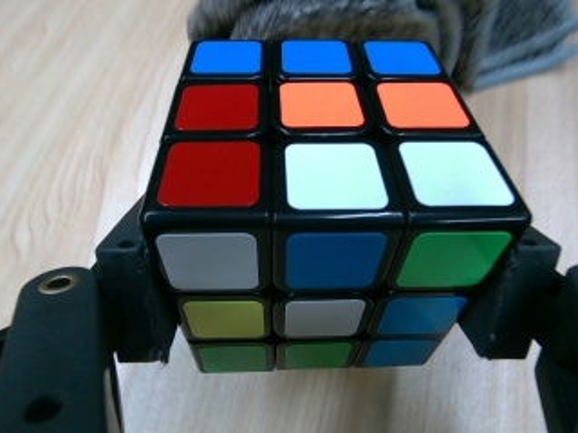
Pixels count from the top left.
closer one? the spot at [284, 230] / the spot at [394, 87] the spot at [284, 230]
how far is it the spot at [503, 141] to the spot at [394, 87] about 9.9 cm
What is the distance between the spot at [439, 251] and the spot at [284, 230], measured point to point? about 2.9 cm
Give me the range from the camera to the spot at [58, 399]. about 4.8 cm
Camera distance of the spot at [571, 392]? about 6.5 cm
What's the camera depth reading for the spot at [503, 141]? about 16.3 cm
I'd like the distance from the camera to the spot at [335, 82]. about 8.9 cm
I'd like the distance from the camera to the spot at [439, 251]. about 7.1 cm
